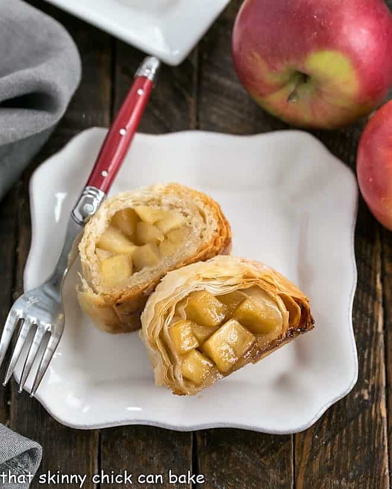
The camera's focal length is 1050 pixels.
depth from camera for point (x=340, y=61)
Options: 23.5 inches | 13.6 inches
23.5 inches
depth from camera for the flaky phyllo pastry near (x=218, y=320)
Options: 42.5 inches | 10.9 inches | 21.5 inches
21.5 inches
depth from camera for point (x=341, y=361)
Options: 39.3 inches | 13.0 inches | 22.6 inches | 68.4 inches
22.6 inches
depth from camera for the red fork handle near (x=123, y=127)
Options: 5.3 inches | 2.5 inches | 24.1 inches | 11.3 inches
24.1 inches
